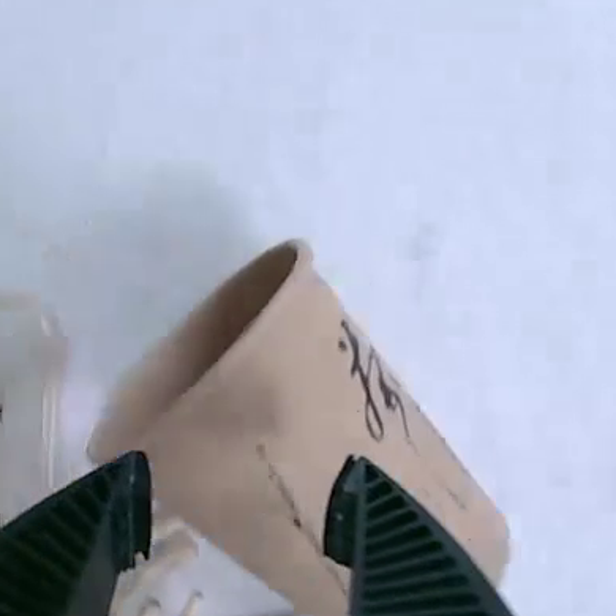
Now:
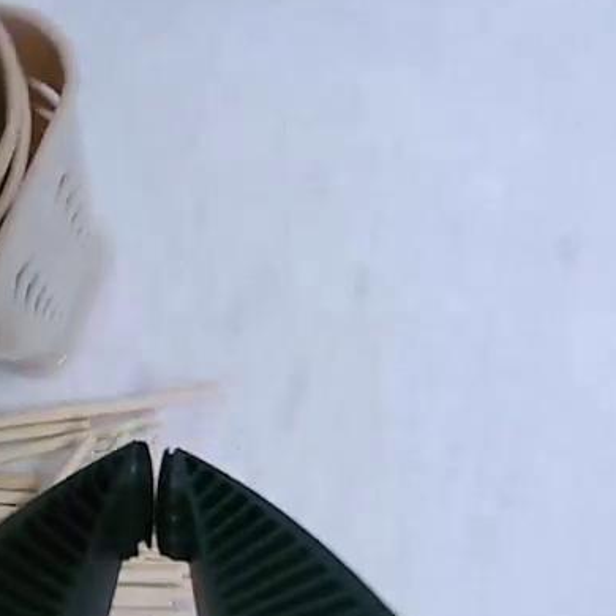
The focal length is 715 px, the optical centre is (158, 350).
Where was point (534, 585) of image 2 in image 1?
out of view
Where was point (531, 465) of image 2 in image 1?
out of view
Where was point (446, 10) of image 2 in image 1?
out of view
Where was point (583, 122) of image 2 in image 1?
out of view
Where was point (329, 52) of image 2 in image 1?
out of view
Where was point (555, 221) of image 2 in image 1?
out of view
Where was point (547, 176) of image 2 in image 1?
out of view
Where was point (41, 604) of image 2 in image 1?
on the gripper
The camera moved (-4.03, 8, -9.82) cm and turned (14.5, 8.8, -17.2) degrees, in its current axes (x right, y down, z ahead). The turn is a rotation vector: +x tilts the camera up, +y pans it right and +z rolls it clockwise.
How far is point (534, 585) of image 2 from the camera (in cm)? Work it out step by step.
In image 1: out of view, so can't triangulate
Depth ≈ 30.5 cm
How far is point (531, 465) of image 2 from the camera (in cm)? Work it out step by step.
In image 1: out of view, so can't triangulate
Depth ≈ 30.9 cm
